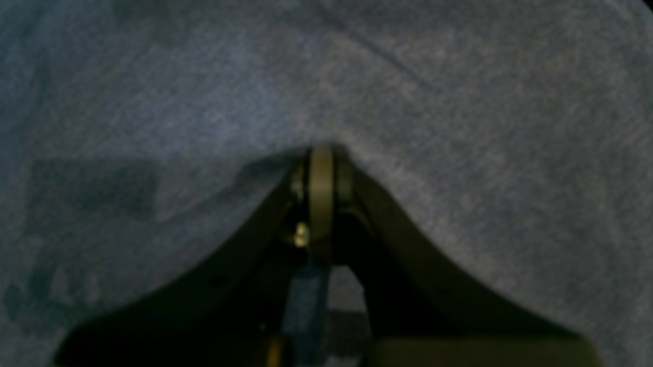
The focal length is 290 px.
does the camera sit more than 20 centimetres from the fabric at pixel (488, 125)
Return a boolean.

False

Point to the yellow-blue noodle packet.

Not visible.

